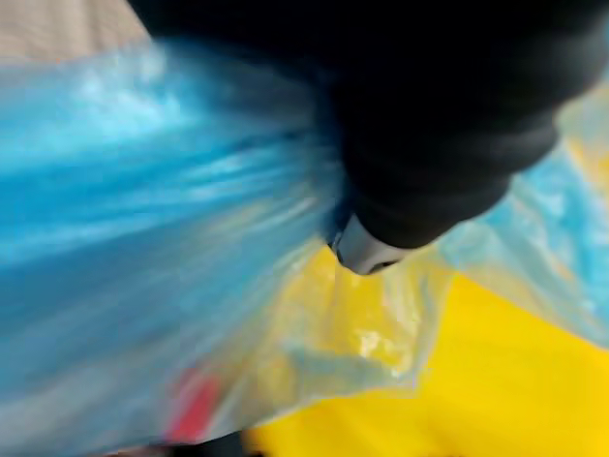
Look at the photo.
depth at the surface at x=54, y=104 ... 7.7 cm
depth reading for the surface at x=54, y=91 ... 7.7 cm
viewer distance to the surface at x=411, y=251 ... 9.3 cm
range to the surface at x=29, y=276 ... 8.2 cm
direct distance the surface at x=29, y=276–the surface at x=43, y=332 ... 1.9 cm
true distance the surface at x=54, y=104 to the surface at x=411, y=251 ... 10.6 cm
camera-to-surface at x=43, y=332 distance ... 8.8 cm
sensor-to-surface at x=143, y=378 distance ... 10.8 cm
